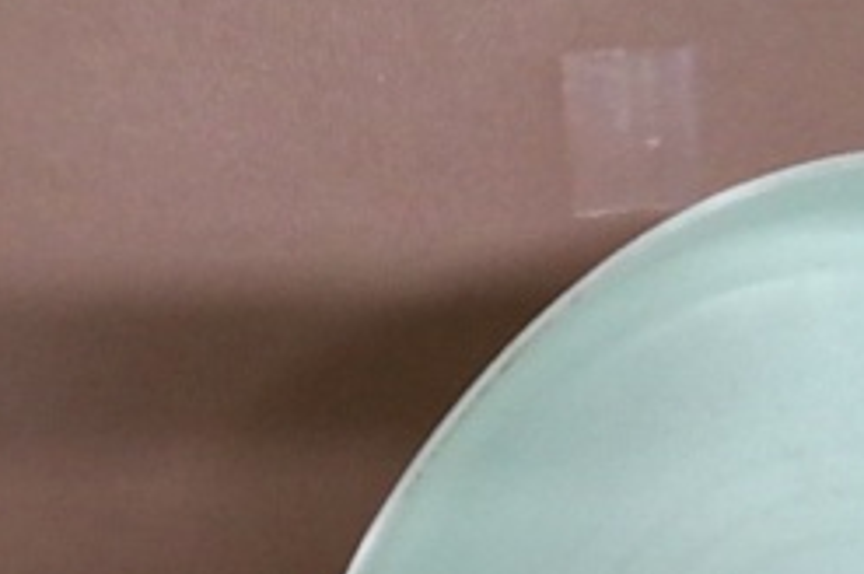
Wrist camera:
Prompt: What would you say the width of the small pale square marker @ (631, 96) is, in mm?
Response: 24

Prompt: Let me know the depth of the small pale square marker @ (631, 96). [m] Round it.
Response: 0.25

